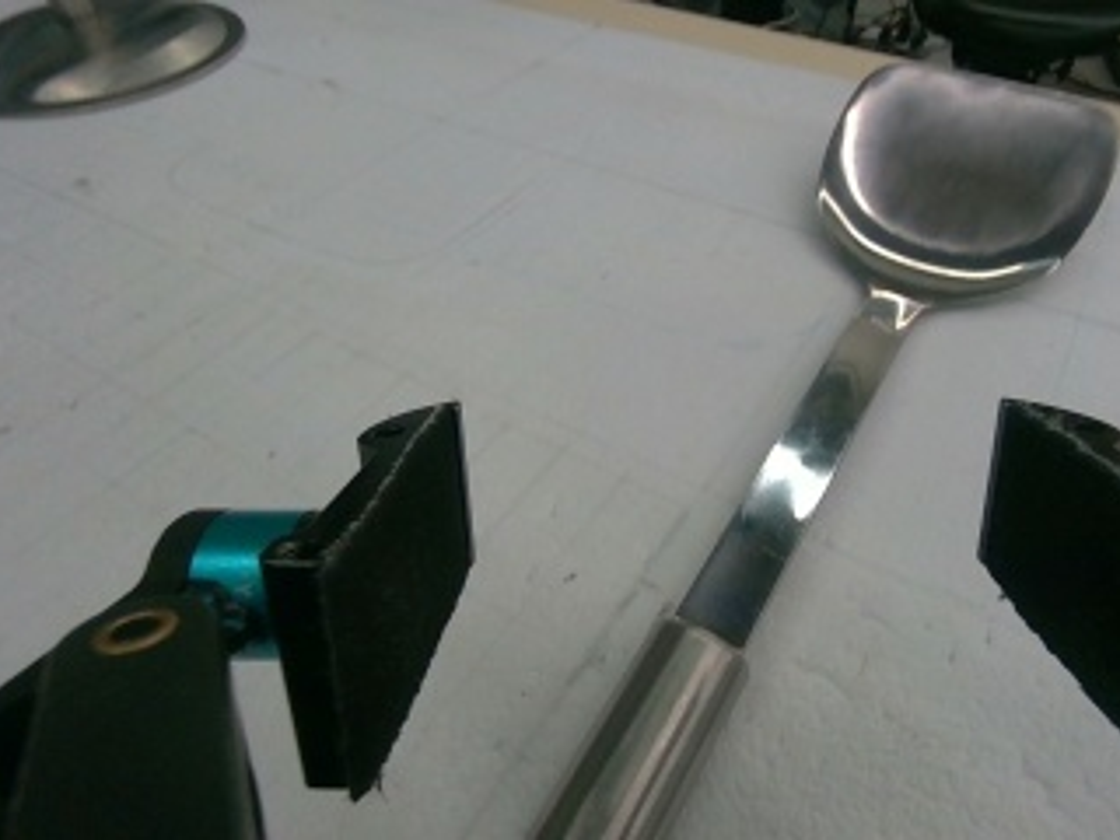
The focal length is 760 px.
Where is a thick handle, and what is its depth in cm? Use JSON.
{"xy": [617, 796], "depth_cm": 14.5}
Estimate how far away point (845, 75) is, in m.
0.364
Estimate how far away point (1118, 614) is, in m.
0.077
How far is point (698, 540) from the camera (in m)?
0.186
